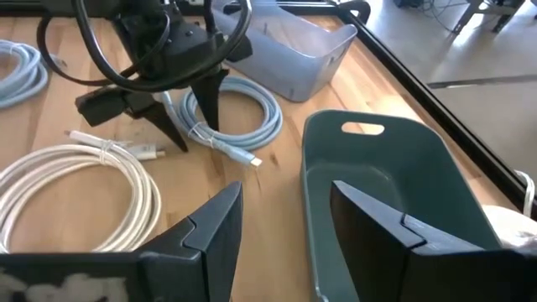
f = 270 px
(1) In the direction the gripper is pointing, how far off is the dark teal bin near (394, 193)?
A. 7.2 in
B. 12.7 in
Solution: A
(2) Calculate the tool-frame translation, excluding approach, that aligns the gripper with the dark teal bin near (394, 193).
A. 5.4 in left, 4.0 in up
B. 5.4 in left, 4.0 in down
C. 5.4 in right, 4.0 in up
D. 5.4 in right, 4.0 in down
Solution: D
